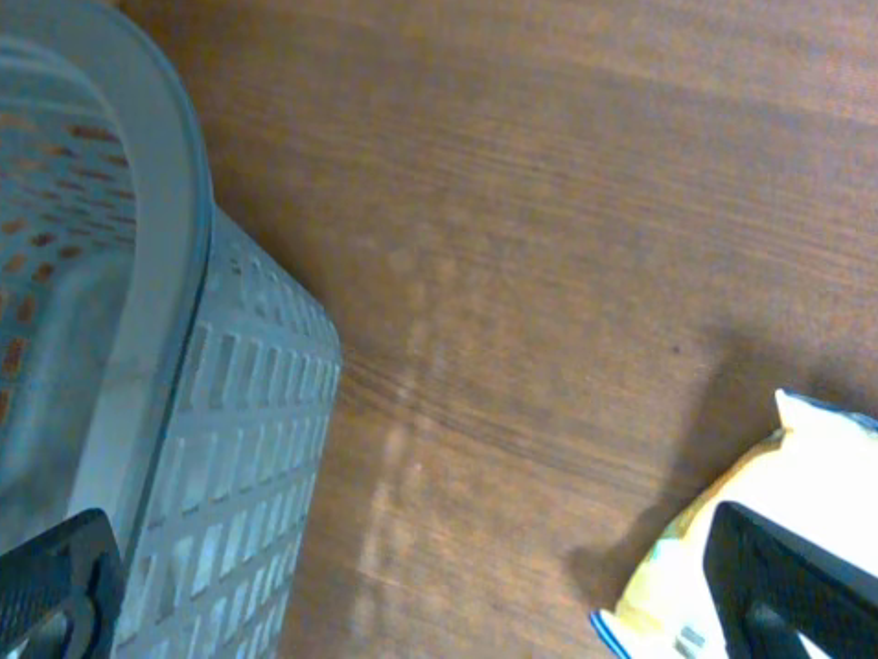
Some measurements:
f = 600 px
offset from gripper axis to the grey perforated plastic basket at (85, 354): Left: 0.24 m and down: 0.14 m.
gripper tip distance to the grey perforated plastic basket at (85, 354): 0.42 m.
